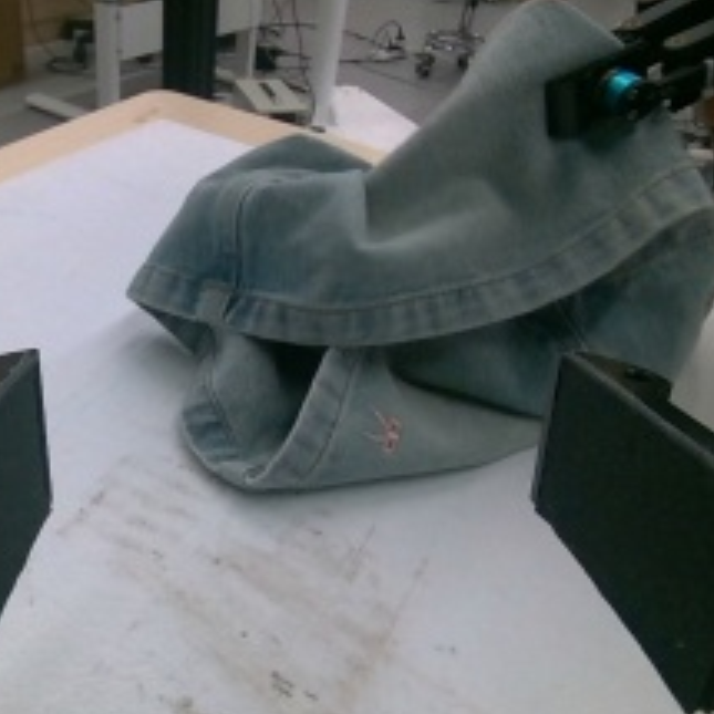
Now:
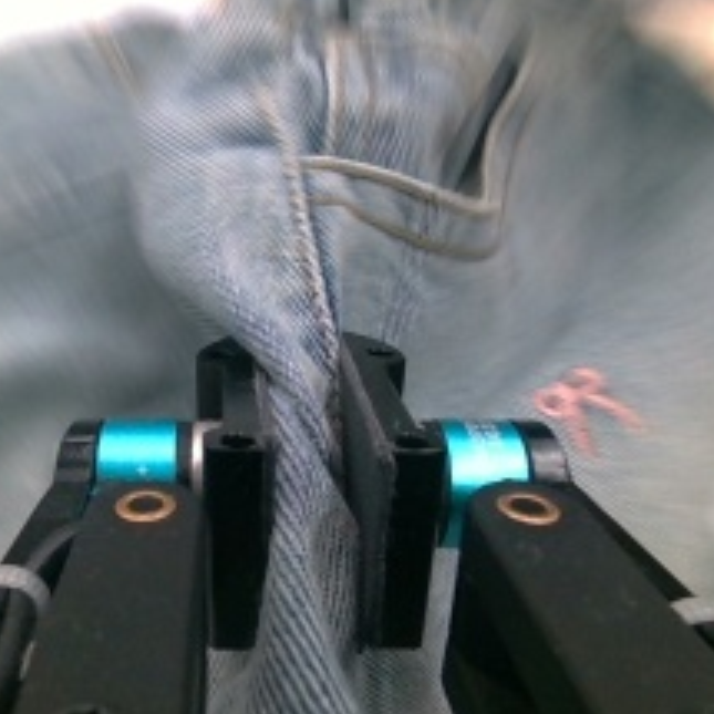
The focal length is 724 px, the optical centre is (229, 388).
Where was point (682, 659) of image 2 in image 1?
on the gripper
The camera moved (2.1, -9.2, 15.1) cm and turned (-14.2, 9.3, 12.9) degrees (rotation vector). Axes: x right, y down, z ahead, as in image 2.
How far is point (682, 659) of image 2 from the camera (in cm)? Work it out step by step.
In image 1: it moves with the camera, so can't triangulate
Depth ≈ 5.4 cm
